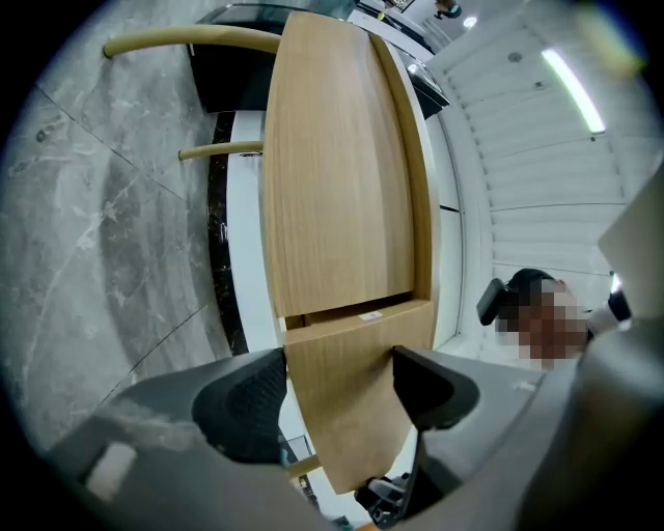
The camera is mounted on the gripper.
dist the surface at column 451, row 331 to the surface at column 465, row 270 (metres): 0.86
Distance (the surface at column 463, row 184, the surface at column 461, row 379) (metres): 2.59
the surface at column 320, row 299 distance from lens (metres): 0.09
